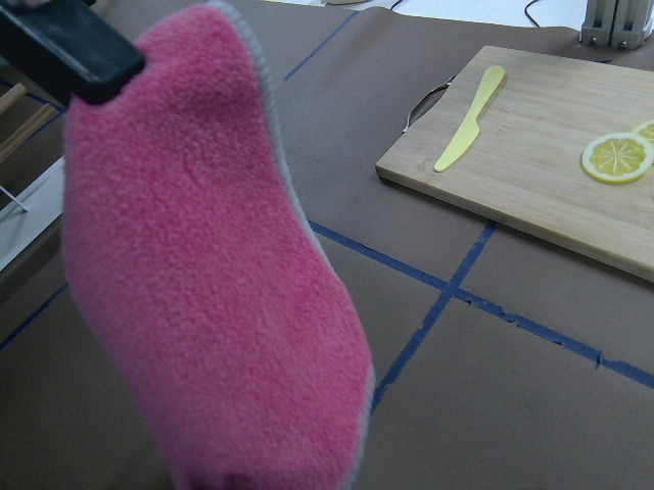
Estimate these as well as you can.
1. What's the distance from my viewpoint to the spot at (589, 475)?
About 0.31 meters.
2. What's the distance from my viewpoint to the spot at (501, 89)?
About 0.54 meters.
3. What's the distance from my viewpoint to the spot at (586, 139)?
About 0.46 meters.
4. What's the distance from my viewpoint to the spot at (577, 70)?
About 0.53 meters.
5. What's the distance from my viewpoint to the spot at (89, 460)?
About 0.42 meters.
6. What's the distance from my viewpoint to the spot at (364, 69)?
About 0.68 meters.
